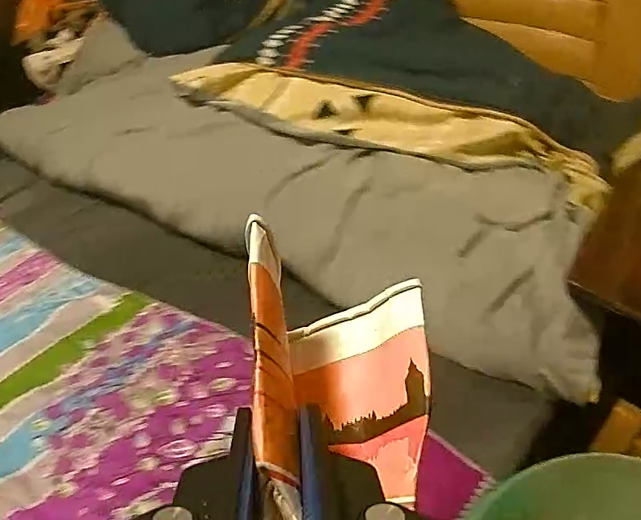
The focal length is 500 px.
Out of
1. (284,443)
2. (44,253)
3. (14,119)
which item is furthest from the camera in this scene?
(14,119)

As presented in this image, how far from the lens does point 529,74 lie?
752mm

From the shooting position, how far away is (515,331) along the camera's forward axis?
458 mm

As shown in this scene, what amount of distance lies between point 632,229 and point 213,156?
61.7 cm

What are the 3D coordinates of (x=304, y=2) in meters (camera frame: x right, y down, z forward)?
(-0.028, -0.617, 1.068)

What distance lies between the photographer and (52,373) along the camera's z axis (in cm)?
48.9

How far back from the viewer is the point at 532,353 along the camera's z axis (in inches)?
17.79

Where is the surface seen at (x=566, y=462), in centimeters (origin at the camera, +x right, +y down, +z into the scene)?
(19.0, 14.7, 31.9)

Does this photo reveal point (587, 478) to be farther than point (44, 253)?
No

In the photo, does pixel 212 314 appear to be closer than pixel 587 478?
No

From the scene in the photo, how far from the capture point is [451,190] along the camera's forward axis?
2.017ft

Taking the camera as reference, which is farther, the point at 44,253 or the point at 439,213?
the point at 44,253

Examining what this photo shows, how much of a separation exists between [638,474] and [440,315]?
0.836ft

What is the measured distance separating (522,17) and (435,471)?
993mm

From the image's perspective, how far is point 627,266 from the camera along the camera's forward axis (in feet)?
1.496

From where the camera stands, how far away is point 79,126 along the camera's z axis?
0.956 m

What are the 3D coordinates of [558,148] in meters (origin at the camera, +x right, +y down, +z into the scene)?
(0.361, -0.175, 0.679)

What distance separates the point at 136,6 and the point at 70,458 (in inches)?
49.82

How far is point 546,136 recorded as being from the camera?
0.678m

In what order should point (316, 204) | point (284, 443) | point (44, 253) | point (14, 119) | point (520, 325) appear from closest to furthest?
point (284, 443) → point (520, 325) → point (316, 204) → point (44, 253) → point (14, 119)

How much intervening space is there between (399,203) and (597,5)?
75.5 centimetres

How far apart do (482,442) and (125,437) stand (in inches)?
13.12

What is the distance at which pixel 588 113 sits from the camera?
736mm
